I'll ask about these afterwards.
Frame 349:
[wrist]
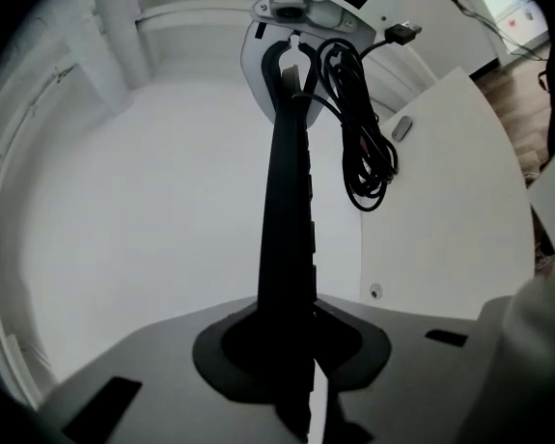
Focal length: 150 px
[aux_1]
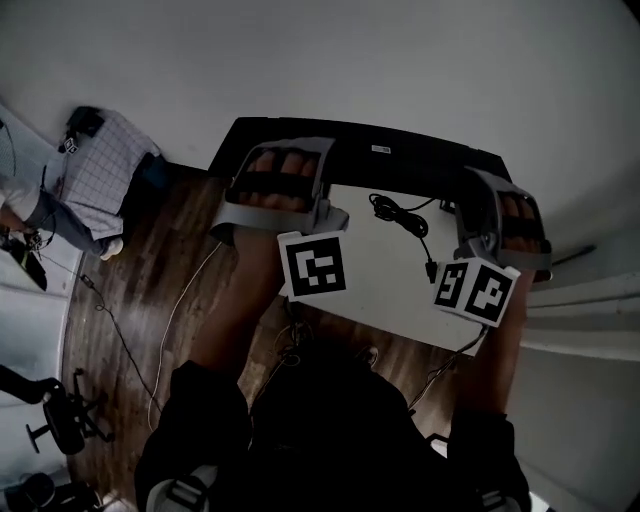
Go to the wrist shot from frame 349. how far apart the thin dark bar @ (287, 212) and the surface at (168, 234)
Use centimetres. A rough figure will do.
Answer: 53
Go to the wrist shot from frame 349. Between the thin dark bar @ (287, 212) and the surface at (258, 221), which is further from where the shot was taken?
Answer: surface at (258, 221)
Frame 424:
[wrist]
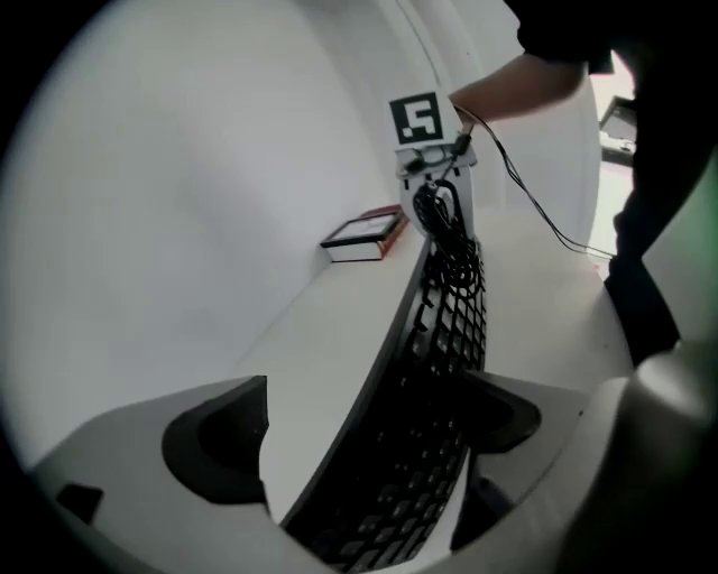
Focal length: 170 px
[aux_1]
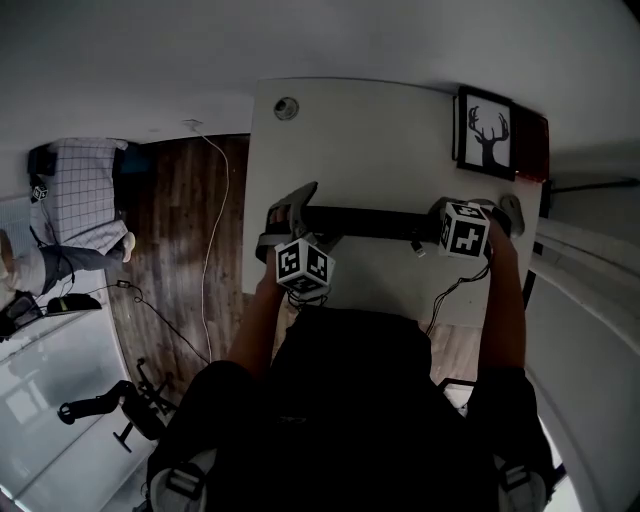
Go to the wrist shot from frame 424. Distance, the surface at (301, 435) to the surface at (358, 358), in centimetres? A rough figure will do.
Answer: 13
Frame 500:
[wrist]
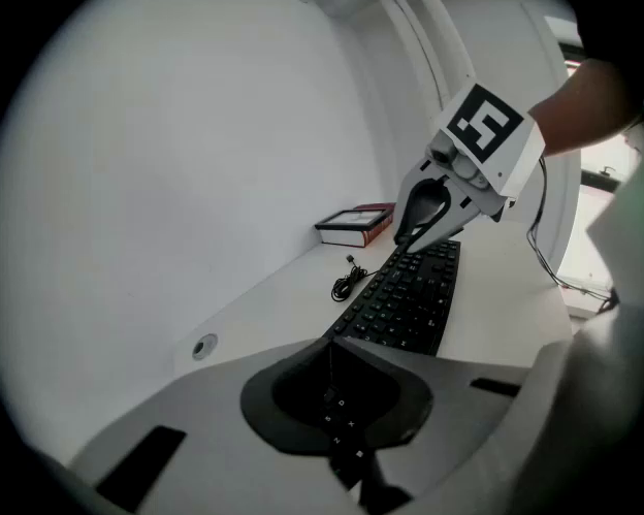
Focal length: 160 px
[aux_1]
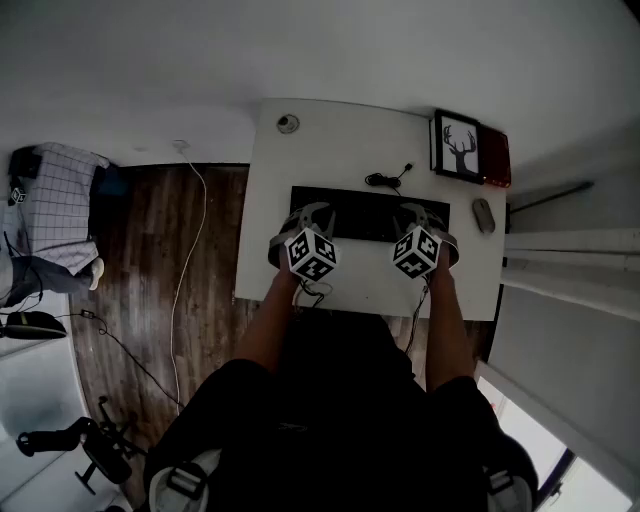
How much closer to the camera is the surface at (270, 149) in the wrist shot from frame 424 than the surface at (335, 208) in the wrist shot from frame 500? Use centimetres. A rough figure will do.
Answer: 27
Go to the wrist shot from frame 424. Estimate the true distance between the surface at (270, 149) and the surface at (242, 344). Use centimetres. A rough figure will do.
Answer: 46
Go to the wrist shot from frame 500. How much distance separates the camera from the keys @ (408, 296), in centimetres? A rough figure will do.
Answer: 20
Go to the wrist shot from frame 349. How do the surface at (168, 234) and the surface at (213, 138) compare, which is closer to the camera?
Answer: surface at (168, 234)
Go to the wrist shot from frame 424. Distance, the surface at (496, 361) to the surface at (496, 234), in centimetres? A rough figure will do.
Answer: 27
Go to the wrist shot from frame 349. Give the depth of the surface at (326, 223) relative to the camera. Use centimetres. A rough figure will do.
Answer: 60
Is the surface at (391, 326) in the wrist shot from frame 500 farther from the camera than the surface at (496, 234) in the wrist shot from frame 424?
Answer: No.
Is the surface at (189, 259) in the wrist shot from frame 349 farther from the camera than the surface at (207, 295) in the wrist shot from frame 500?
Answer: Yes.
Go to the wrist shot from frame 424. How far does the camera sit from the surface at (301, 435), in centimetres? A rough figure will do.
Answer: 16
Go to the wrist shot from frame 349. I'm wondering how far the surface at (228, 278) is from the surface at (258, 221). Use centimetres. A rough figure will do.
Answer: 23
